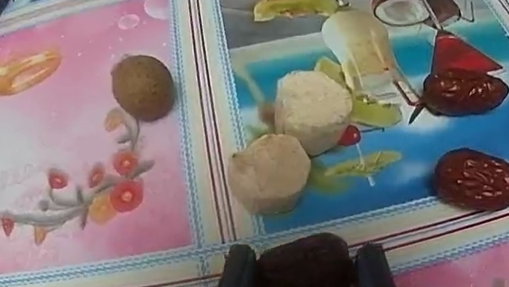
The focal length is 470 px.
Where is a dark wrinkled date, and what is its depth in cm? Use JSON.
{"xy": [474, 181], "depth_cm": 13.8}
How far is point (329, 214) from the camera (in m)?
0.149
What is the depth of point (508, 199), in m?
0.139
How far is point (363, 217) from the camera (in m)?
0.148
